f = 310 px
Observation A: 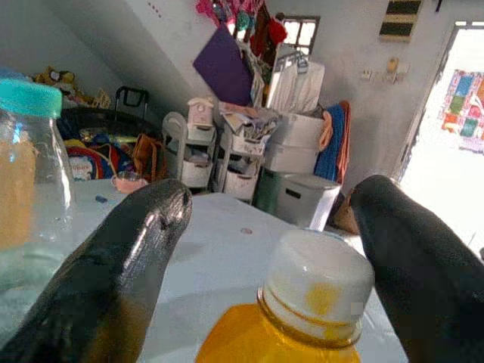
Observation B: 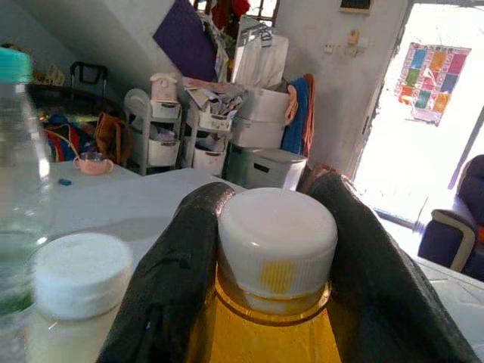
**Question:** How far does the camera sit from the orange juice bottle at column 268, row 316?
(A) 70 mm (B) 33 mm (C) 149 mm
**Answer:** (A) 70 mm

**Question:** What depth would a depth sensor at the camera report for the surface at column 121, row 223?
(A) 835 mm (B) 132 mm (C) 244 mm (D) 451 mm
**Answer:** (D) 451 mm

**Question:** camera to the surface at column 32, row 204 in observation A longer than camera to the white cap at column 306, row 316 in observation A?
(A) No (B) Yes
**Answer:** (B) Yes

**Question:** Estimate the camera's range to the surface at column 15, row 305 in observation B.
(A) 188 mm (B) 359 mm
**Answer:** (A) 188 mm

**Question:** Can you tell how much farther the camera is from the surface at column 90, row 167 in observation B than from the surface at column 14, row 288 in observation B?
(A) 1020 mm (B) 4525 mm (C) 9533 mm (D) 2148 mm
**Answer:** (A) 1020 mm

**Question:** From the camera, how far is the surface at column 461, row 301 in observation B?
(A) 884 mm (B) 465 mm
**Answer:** (B) 465 mm

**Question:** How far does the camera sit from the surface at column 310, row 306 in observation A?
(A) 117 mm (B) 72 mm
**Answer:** (B) 72 mm

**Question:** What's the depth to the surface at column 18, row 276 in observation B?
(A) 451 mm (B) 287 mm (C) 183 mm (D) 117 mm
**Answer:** (C) 183 mm

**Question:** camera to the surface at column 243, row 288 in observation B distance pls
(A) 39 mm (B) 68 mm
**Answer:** (B) 68 mm

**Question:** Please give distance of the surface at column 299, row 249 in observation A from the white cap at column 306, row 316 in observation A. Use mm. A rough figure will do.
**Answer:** 17 mm.

